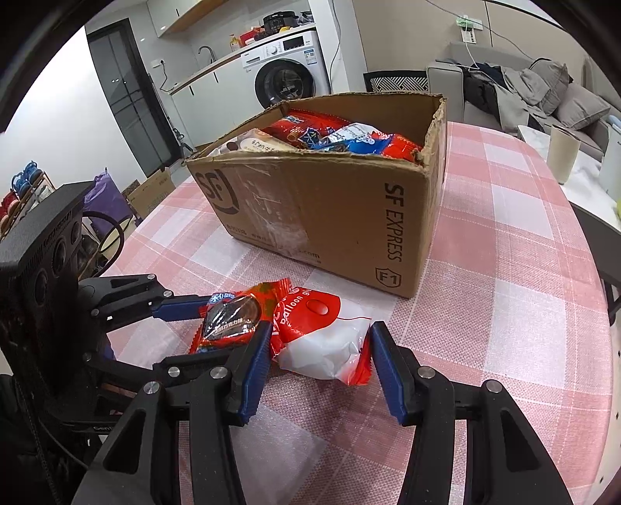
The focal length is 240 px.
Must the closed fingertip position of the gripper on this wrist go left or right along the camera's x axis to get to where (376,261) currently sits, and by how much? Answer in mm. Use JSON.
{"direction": "right", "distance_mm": 38}

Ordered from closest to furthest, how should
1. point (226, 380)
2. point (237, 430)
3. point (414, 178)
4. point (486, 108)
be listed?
1. point (226, 380)
2. point (414, 178)
3. point (237, 430)
4. point (486, 108)

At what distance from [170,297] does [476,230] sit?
28.9 cm

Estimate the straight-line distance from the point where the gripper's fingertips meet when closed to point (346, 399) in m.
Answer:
0.06

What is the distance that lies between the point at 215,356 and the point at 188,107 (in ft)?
10.28

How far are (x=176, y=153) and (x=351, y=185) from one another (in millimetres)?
3314

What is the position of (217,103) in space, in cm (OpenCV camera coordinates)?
(-108.5, -174.8, 186.6)

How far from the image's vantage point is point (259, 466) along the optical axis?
0.12 m

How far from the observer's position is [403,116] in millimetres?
219

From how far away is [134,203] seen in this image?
1235mm

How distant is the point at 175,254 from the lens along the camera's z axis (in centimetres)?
29.5

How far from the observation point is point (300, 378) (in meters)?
0.16

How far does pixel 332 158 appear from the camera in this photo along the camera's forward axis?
11.9cm

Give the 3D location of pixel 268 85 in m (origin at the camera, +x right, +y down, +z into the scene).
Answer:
(-0.441, -1.539, 1.513)

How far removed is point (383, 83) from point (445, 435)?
2.33 metres

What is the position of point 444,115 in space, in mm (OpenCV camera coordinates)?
(102, -128, 147)

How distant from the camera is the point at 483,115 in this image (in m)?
0.95

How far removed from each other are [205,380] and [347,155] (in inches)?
4.76

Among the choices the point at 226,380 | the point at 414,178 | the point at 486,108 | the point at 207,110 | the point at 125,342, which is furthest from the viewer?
the point at 207,110

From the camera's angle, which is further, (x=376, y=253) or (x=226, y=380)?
(x=376, y=253)

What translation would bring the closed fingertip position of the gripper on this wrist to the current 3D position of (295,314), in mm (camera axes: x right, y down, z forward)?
(-15, -12, -1)

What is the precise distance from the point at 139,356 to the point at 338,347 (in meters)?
0.24

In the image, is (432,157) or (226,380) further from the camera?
(432,157)

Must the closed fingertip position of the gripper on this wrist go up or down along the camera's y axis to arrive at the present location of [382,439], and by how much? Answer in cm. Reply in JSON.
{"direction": "down", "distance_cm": 7.4}

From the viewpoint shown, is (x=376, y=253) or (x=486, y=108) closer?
(x=376, y=253)

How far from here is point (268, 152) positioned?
139 millimetres

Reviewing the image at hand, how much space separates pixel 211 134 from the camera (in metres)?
2.27
